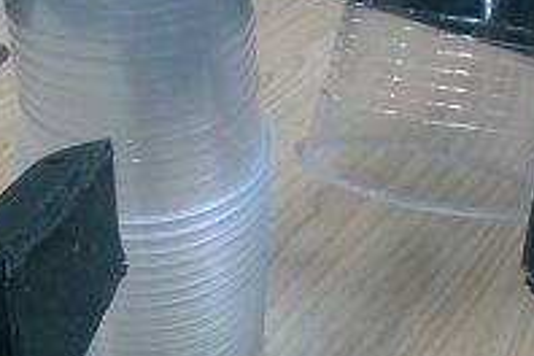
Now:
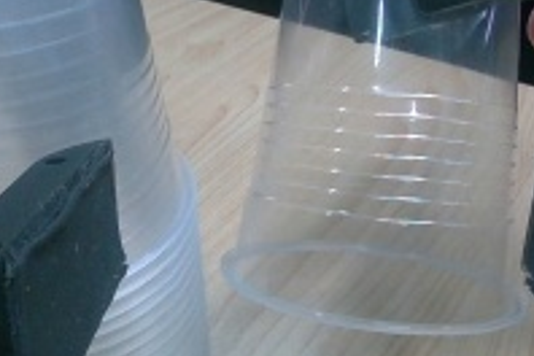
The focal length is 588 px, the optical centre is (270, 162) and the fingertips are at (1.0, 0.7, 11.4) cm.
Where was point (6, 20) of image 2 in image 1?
out of view
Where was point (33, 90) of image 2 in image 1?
[147, 25]
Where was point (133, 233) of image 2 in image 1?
[215, 171]
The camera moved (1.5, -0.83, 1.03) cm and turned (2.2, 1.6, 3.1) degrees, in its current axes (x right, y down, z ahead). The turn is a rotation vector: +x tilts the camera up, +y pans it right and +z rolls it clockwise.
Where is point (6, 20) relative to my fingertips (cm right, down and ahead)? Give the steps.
Same point in image 1: out of view, so can't triangulate
Depth ≈ 10.2 cm
Right of the camera = (x - centre x) · depth / focal length = (6 - 270) · 10.2 / 588 = -4.6 cm
Down from the camera = (y - centre y) · depth / focal length = (20 - 162) · 10.2 / 588 = -2.5 cm
From the fingertips = (right, down, depth) - fingertips = (-4.6, -2.5, 10.2) - (1.0, 0.7, 11.4) = (-5.6, -3.2, -1.2) cm
Would the fingertips close on that exact spot? no
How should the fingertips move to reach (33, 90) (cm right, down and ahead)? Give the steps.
Same point in image 1: (147, 25)
Lens distortion: small
Without the rotation = (147, 25) rotated by (-2.2, -1.6, -3.1) degrees = (124, 55)
Parallax in x = 124 - 33 = 91 px
Pixels from centre = 124 - 270 = -146 px
Depth = (focal length · move right - pixels from centre · move ahead) / parallax = (588 · 1.5 - (-146) · 1.03) / 91 = (882 - (-150.38)) / 91 = 1032.38 / 91 = 11.3 cm
Right of the camera = (x - centre x) · depth / focal length = (33 - 270) · 11.3 / 588 = -4.6 cm
Down from the camera = (y - centre y) · depth / focal length = (90 - 162) · 11.3 / 588 = -1.4 cm
From the fingertips = (right, down, depth) - fingertips = (-4.6, -1.4, 11.3) - (1.0, 0.7, 11.4) = (-5.6, -2.1, -0.1) cm
Would the fingertips close on that exact spot? no
